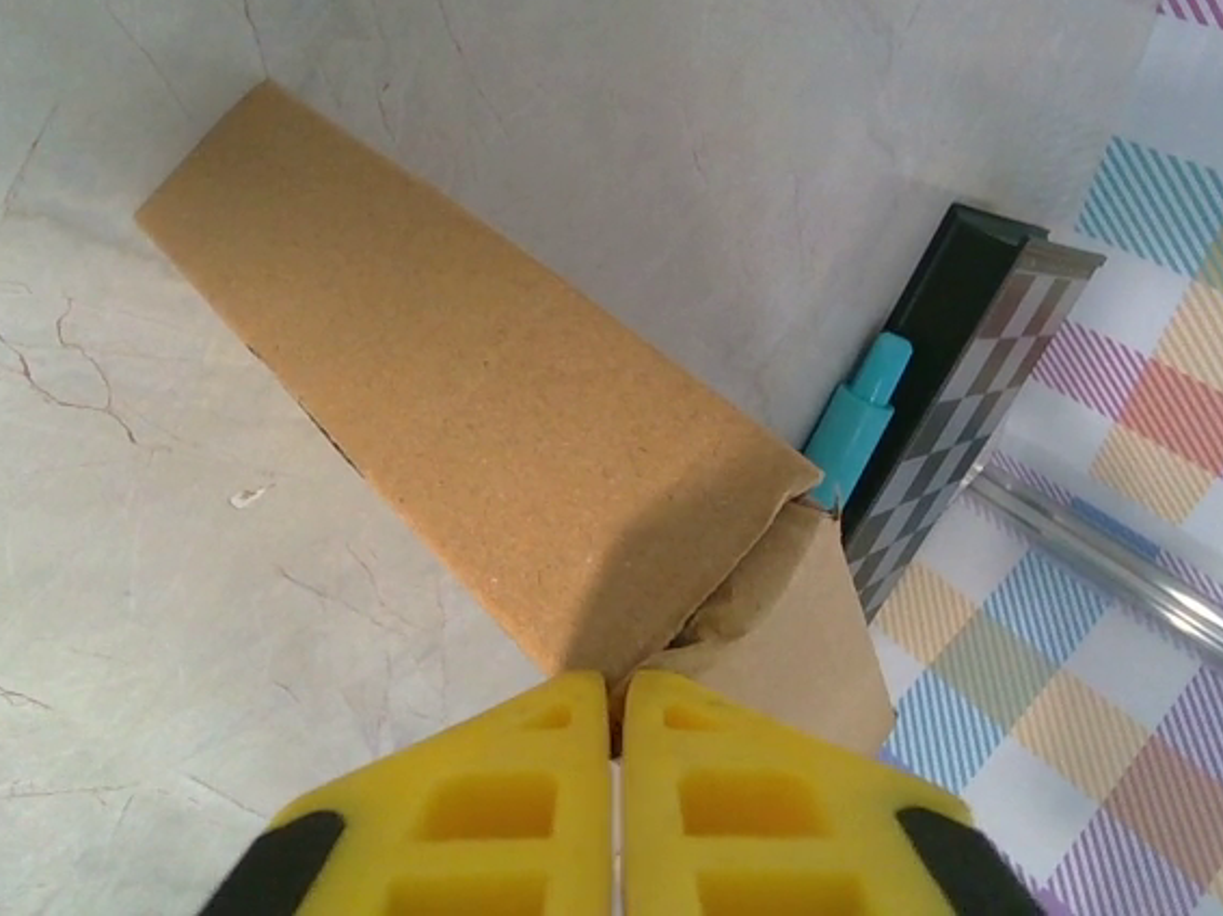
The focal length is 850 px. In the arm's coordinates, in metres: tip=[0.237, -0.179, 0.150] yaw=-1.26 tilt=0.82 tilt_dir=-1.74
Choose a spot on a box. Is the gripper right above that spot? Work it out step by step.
Box: at (616, 515)
Going straight down, the gripper lands at: (136, 232)
Error right in the picture ≈ 0.013 m
Error up in the picture ≈ 0.012 m (measured in the arm's xy plane; from this camera angle, the point appears below the landing spot)
Picture right, in the arm's axes = (cos(yaw), sin(yaw)) = (cos(-1.26), sin(-1.26)) = (0.306, -0.952)
Picture up, in the arm's axes = (-sin(yaw), cos(yaw)) = (0.952, 0.306)
Move = error right · picture right + error up · picture up = 0.013 · (0.306, -0.952) + 0.012 · (0.952, 0.306) = (0.015, -0.009) m
Goal = tip + move = (0.237, -0.179) + (0.015, -0.009) = (0.252, -0.188) m
Distance to move = √(0.015² + (-0.009)²) = 0.017 m
Lined up (within 0.02 m)? 0.017 < 0.02, so yes
